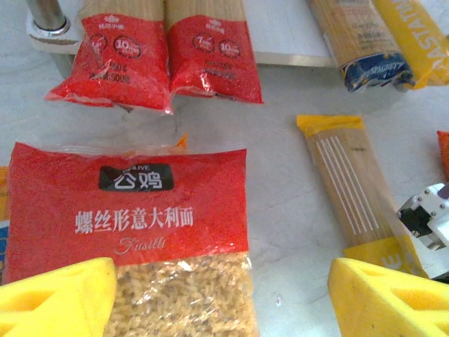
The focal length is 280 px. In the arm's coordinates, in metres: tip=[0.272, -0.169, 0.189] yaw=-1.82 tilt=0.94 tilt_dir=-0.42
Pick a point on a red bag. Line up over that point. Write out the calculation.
Red bag: pixel (121, 68)
Where the gripper would land: (185, 290)
Offset right in the image: about -0.060 m
Offset up in the image: about 0.147 m
Image right, in the arm's axes = (cos(yaw), sin(yaw)) = (cos(-1.82), sin(-1.82)) = (-0.247, -0.969)
Image up, in the arm's axes = (-sin(yaw), cos(yaw)) = (0.969, -0.247)
Move = offset right * image right + offset up * image up = -0.060 * (-0.247, -0.969) + 0.147 * (0.969, -0.247) = (0.157, 0.022) m
Target = tip + move = (0.272, -0.169) + (0.157, 0.022) = (0.429, -0.147) m
Length of the move = sqrt(0.157^2 + 0.022^2) = 0.159 m
Lined up already (within 0.02 m)? 0.159 >= 0.02, so no
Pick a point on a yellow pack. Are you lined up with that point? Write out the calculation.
Yellow pack: pixel (423, 42)
Where the gripper would land: (185, 290)
Offset right in the image: about 0.247 m
Offset up in the image: about 0.252 m
Image right, in the arm's axes = (cos(yaw), sin(yaw)) = (cos(-1.82), sin(-1.82)) = (-0.247, -0.969)
Image up, in the arm's axes = (-sin(yaw), cos(yaw)) = (0.969, -0.247)
Move = offset right * image right + offset up * image up = 0.247 * (-0.247, -0.969) + 0.252 * (0.969, -0.247) = (0.183, -0.302) m
Target = tip + move = (0.272, -0.169) + (0.183, -0.302) = (0.455, -0.471) m
Length of the move = sqrt(0.183^2 + (-0.302)^2) = 0.353 m
Lined up (within 0.02 m)? 0.353 >= 0.02, so no
